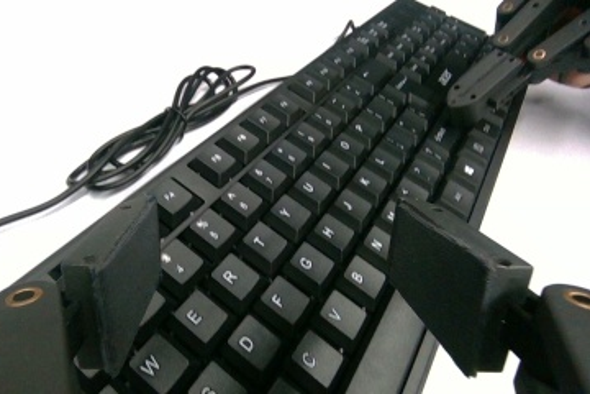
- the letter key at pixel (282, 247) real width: 1.7 centimeters
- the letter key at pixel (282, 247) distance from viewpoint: 14.0 centimeters
